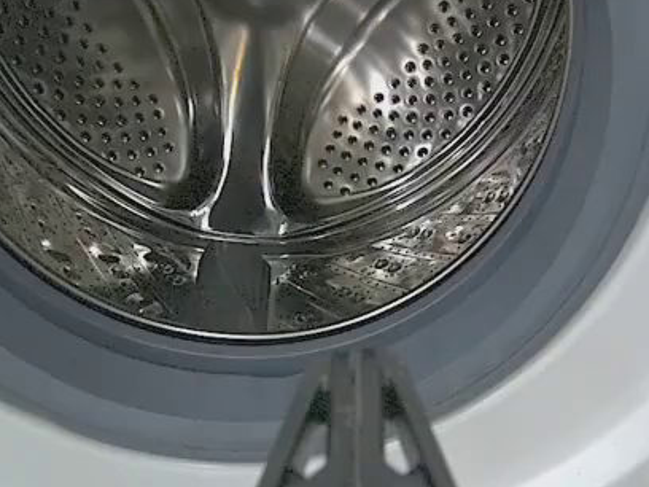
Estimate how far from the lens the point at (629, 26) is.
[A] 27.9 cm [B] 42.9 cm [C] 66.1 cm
[A] 27.9 cm
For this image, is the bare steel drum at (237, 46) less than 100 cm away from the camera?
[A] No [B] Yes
[B] Yes
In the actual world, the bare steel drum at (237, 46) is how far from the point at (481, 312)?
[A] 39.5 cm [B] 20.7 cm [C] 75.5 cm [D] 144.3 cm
[A] 39.5 cm
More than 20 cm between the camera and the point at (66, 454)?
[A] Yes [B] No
[A] Yes
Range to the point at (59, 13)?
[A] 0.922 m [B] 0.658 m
[B] 0.658 m
